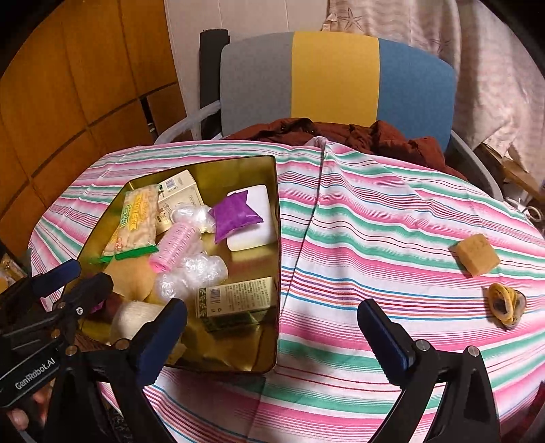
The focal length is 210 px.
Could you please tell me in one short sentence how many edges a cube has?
A cube has twelve edges.

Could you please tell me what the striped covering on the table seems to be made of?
Woven fabric

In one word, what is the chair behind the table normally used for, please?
Sitting

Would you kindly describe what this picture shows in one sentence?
Black robotic grippers reach over a table with a colourful striped cloth, where a bin full of assorted items sits on the left and two small objects lie on the right, with a chair behind.

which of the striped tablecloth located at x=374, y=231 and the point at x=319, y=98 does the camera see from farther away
the point at x=319, y=98

